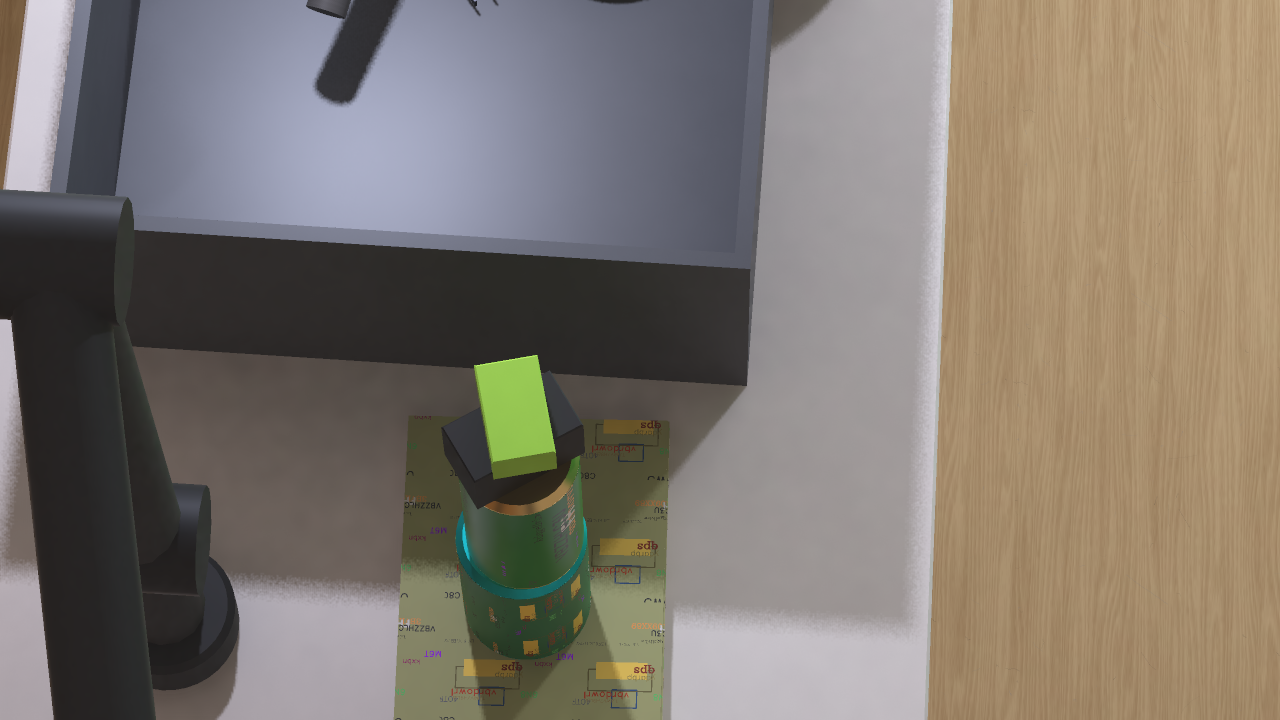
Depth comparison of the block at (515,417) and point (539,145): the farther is point (539,145).
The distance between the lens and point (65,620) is 219 cm.
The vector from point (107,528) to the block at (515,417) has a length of 31 cm.
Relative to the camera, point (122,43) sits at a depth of 283 cm.
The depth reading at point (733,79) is 286 cm.
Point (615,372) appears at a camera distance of 278 cm.
